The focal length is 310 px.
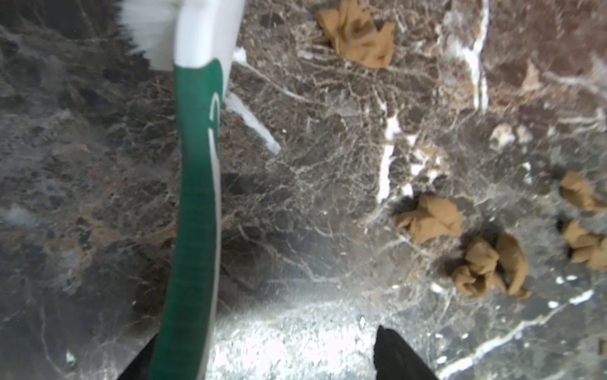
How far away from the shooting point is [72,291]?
0.351 feet

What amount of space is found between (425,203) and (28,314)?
16.6cm

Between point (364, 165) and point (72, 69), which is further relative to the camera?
point (364, 165)

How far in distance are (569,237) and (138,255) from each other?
220mm

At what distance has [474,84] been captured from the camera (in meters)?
0.165

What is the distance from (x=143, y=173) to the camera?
0.370 feet

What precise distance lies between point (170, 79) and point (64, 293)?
0.277 feet

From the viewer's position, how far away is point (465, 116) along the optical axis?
164 mm

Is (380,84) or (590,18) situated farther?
(590,18)

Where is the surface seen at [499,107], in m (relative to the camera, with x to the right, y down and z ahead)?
(0.101, -0.041, 0.171)

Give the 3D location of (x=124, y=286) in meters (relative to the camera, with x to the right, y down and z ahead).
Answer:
(-0.069, 0.034, 0.113)

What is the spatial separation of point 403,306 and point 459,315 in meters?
0.033

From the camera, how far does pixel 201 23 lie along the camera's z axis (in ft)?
0.283

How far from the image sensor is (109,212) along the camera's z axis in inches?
4.31

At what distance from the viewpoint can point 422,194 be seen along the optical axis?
0.157 meters

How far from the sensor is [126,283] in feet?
0.372

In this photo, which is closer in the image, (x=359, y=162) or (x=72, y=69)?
(x=72, y=69)

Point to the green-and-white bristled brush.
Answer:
[196, 187]
